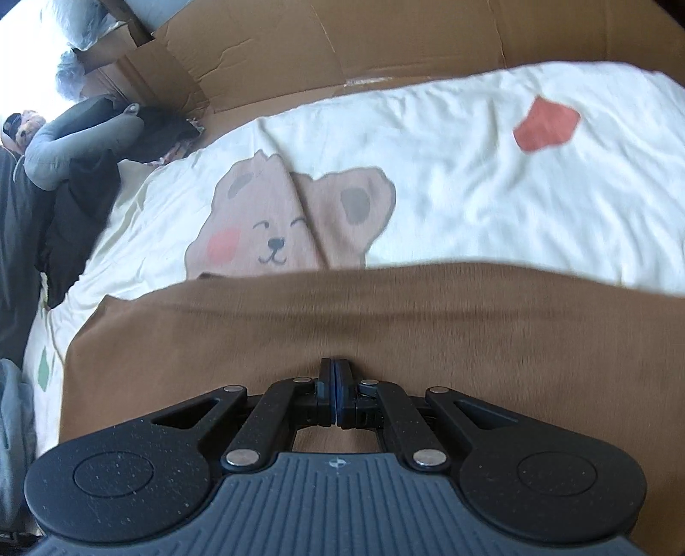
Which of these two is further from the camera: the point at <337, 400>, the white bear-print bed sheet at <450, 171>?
The white bear-print bed sheet at <450, 171>.
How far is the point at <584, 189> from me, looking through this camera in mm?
158 millimetres.
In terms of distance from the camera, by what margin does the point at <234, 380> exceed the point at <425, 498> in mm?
137 millimetres.
